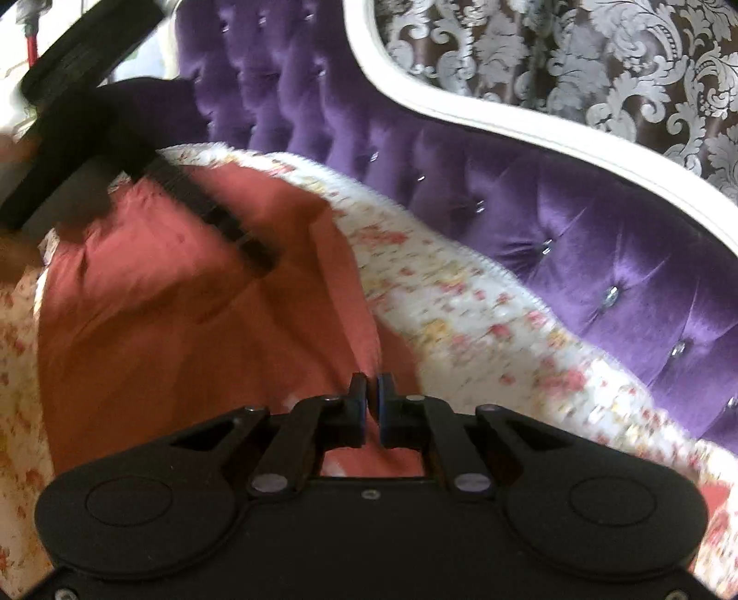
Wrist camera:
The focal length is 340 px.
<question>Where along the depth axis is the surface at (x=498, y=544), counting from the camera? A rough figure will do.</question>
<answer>About 4 centimeters</answer>
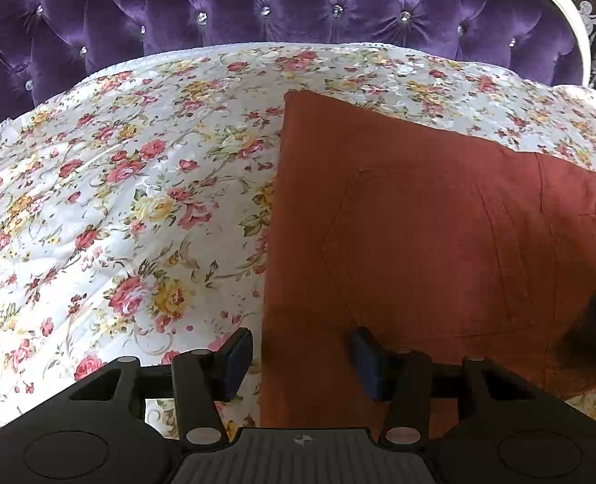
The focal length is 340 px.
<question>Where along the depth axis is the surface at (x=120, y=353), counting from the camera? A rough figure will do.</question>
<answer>About 17 centimeters</answer>
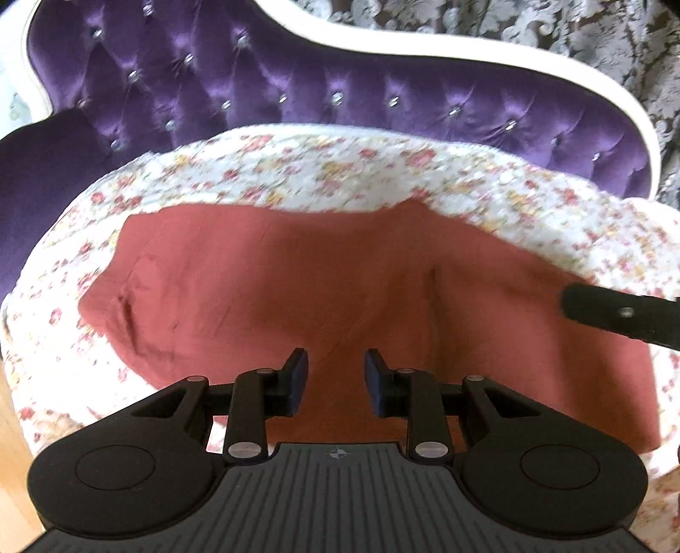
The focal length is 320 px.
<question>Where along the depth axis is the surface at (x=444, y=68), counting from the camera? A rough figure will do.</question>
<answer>About 39 centimeters</answer>
